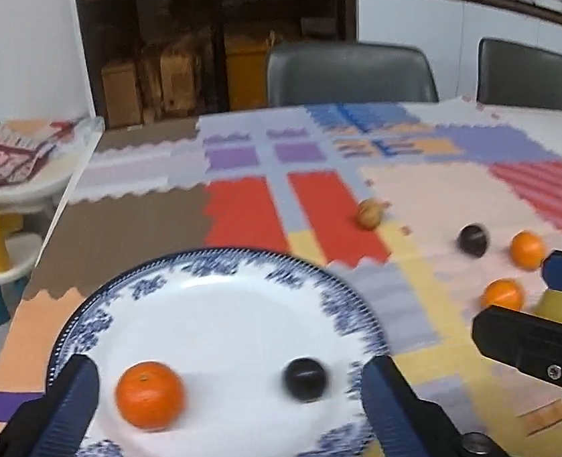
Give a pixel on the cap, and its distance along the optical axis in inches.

no cap visible

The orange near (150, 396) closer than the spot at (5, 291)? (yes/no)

yes

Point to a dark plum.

(305, 379)

